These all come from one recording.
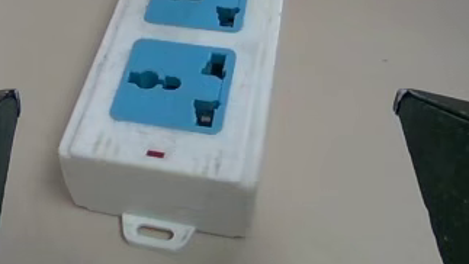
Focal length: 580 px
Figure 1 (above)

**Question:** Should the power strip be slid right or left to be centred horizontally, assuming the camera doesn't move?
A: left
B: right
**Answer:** B: right

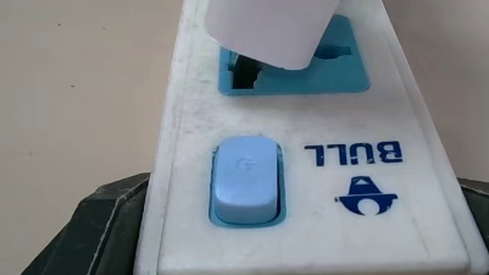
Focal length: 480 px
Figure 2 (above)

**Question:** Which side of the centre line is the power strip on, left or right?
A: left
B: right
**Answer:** B: right

